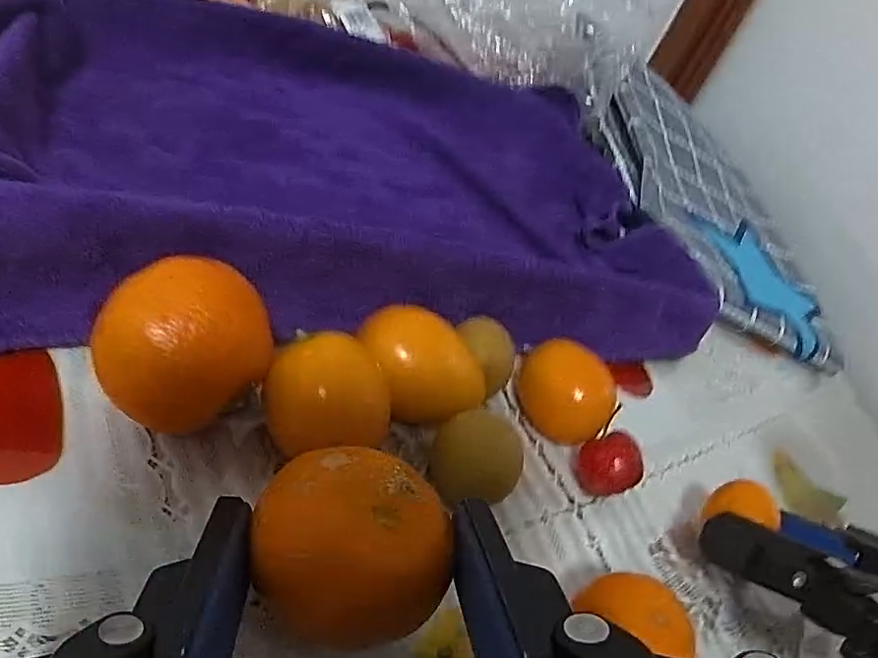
- Which of the blue star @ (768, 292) or the orange @ (352, 540) would come nearer the other if slid leftward in the camera's view?
[A] the orange
[B] the blue star
- B
- To widen the gap between the small red fruit @ (609, 465) and the orange @ (352, 540) by nudging only the orange @ (352, 540), which side of the orange @ (352, 540) do you touch, right or left, in the camera's view?
[A] left
[B] right
- B
- Should someone behind the camera, looking the same way, grab the purple towel @ (134, 128) with their right or left hand if they want to reach across their body?
[A] left
[B] right
- B
- Which direction, right or left, would the blue star need to go to end up on the other side of the small red fruit @ (609, 465) as seen by the camera?
[A] left
[B] right
- A
- Flicking between left and right images of a stereo camera here, which would appear to jump less: the blue star or the small red fruit @ (609, 465)?
[A] the blue star
[B] the small red fruit
- A
- If the items were listed from top to bottom as they appear in the image, would the orange @ (352, 540) come after the blue star?
[A] no
[B] yes
- B
